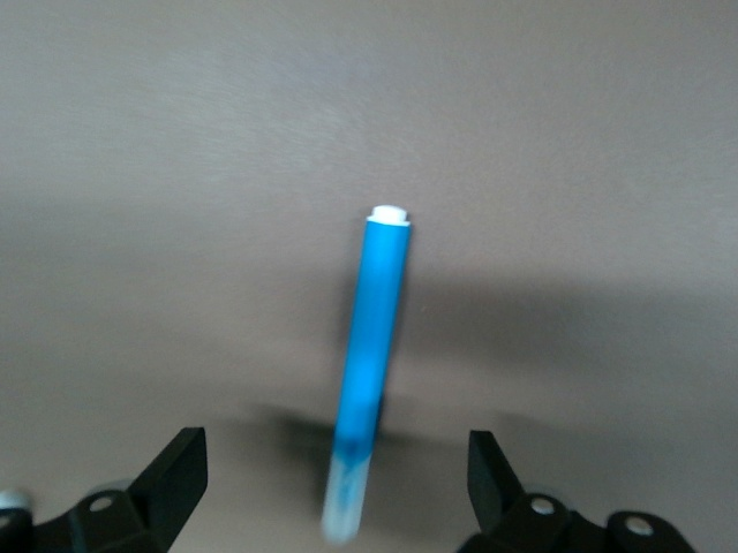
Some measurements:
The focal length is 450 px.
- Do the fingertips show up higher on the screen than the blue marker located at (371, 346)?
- no
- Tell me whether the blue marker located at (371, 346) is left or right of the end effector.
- right
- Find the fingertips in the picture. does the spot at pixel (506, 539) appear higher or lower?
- lower
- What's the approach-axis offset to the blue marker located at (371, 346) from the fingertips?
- about 0.5 centimeters
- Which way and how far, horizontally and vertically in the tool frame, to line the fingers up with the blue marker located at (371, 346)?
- 1.1 centimeters to the right, 3.4 centimeters up
